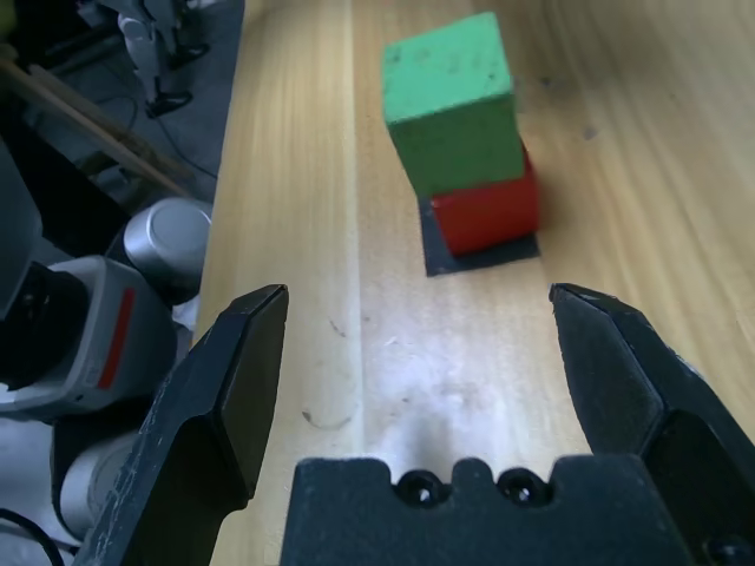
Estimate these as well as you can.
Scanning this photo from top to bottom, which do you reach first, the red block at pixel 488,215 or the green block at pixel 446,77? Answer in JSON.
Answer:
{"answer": "the green block"}
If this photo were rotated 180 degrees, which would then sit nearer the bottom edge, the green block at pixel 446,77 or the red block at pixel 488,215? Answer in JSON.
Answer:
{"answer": "the green block"}
